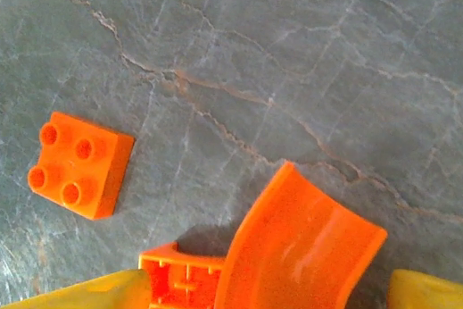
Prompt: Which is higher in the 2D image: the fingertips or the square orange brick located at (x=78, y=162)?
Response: The square orange brick located at (x=78, y=162).

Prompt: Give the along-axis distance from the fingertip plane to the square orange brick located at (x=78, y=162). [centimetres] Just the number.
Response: 4

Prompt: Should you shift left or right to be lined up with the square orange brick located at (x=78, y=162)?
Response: left

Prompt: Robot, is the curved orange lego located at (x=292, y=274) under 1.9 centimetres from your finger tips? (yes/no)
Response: Yes.

